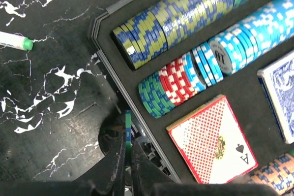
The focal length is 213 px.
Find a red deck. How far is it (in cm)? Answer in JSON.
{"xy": [212, 140], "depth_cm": 21.3}
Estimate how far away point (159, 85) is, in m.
0.19
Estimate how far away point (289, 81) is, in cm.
21.0
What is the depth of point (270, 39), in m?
0.19
